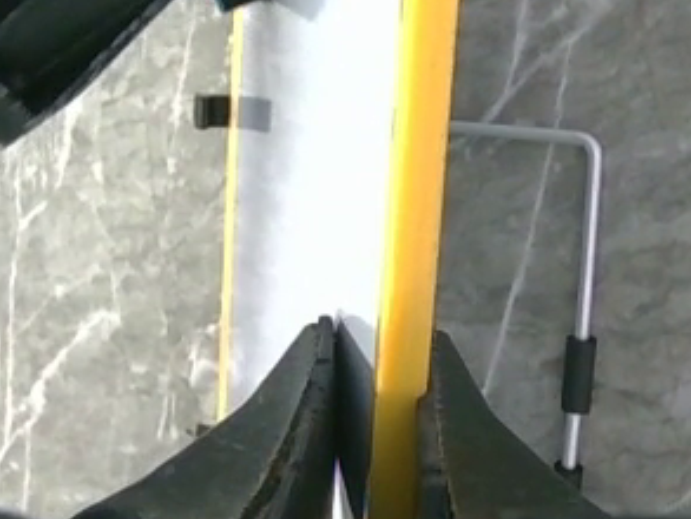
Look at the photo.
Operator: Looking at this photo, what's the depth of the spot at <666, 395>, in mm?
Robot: I'd estimate 300 mm.
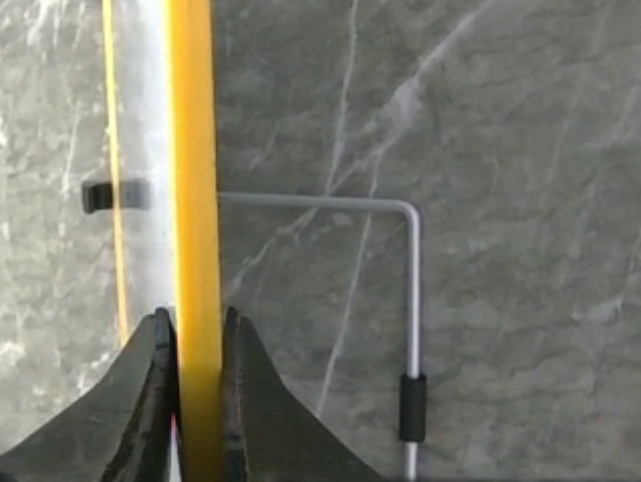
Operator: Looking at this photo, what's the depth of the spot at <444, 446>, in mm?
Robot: I'd estimate 321 mm.
